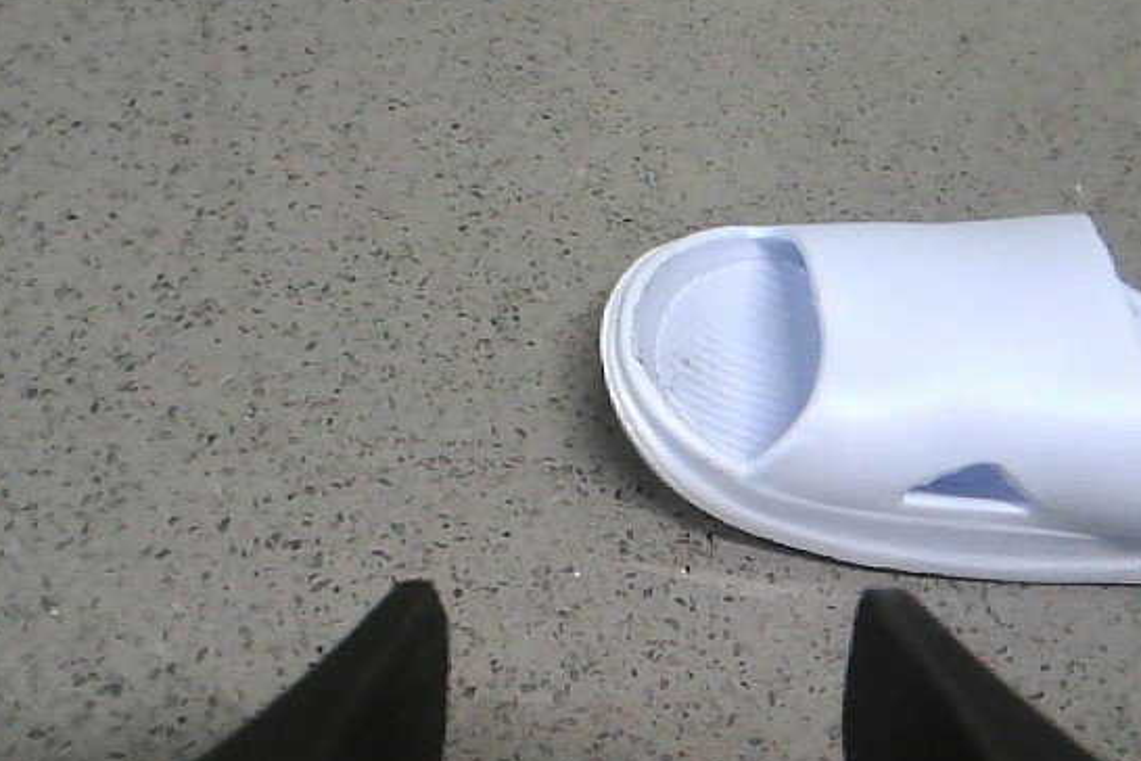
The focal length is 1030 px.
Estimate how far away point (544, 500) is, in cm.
24.6
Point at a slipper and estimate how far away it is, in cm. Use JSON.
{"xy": [956, 400], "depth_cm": 23.1}
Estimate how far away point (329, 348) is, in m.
0.257
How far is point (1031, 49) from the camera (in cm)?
42.6
